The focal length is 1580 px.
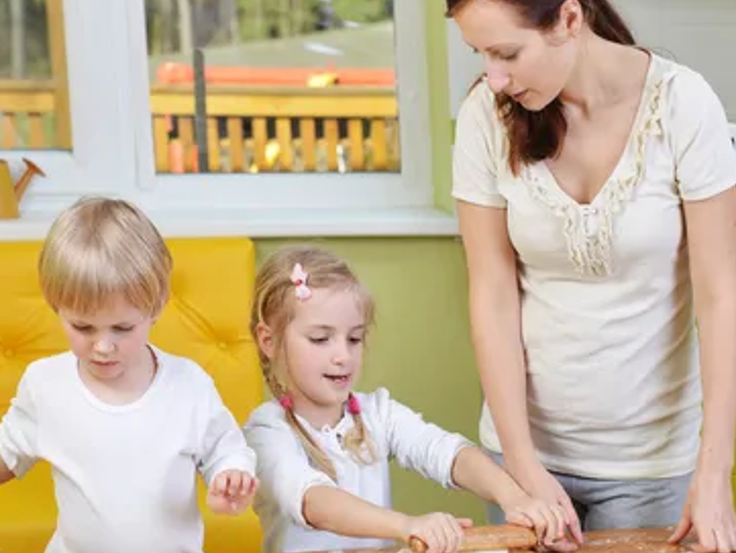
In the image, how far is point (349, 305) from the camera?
222 centimetres

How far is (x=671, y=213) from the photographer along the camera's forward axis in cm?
212

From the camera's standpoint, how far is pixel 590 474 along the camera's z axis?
225 centimetres

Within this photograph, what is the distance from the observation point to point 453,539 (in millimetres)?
1857

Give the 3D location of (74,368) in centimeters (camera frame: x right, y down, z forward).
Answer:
(-40, 12, 212)

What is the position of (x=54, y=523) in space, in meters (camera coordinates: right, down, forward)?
(-0.59, 0.47, 2.95)

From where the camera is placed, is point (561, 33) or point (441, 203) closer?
point (561, 33)

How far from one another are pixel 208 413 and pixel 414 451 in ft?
1.08

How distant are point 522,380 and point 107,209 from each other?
2.10ft

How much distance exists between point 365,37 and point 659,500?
74.7 inches

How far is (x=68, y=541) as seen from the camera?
2129mm

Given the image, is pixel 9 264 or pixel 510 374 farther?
pixel 9 264

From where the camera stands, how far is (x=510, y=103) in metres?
2.17

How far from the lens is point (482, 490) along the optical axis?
2134 mm

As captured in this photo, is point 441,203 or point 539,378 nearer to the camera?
point 539,378

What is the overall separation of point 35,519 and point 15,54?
4.18ft

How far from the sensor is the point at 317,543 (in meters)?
2.19

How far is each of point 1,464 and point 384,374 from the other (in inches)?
64.6

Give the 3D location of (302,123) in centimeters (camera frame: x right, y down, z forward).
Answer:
(-16, -38, 387)

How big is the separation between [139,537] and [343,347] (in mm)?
386

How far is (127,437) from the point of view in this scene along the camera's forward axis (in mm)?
2086
